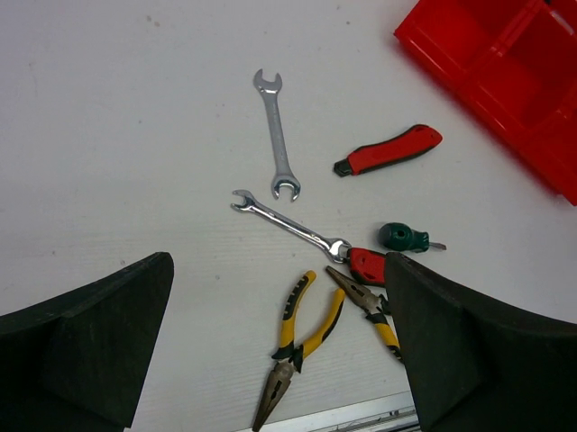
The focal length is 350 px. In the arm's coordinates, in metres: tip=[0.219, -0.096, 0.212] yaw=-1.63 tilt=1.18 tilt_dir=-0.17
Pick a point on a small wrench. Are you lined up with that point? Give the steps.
Small wrench: at (334, 247)
Where the gripper would land, going straight down: (227, 296)
Error right in the picture ≈ 0.116 m
Error up in the picture ≈ 0.057 m
Picture right, in the arm's axes = (cos(yaw), sin(yaw)) = (cos(-1.63), sin(-1.63)) = (-0.059, -0.998)
Picture up, in the arm's axes = (-sin(yaw), cos(yaw)) = (0.998, -0.059)
Move = error right × picture right + error up × picture up = 0.116 × (-0.059, -0.998) + 0.057 × (0.998, -0.059) = (0.050, -0.119) m
New position = tip + move = (0.219, -0.096) + (0.050, -0.119) = (0.269, -0.215) m
Length of the move = √(0.050² + (-0.119)²) = 0.129 m
Lined up (within 0.02 m)? 0.129 ≥ 0.02, so no
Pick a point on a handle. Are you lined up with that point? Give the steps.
Handle: at (421, 139)
Where the gripper would land, going straight down: (227, 296)
Error right in the picture ≈ 0.235 m
Error up in the picture ≈ 0.200 m
Picture right, in the arm's axes = (cos(yaw), sin(yaw)) = (cos(-1.63), sin(-1.63)) = (-0.059, -0.998)
Picture up, in the arm's axes = (-sin(yaw), cos(yaw)) = (0.998, -0.059)
Move = error right × picture right + error up × picture up = 0.235 × (-0.059, -0.998) + 0.200 × (0.998, -0.059) = (0.186, -0.246) m
New position = tip + move = (0.219, -0.096) + (0.186, -0.246) = (0.405, -0.342) m
Length of the move = √(0.186² + (-0.246)²) = 0.308 m
Lined up (within 0.02 m)? 0.308 ≥ 0.02, so no
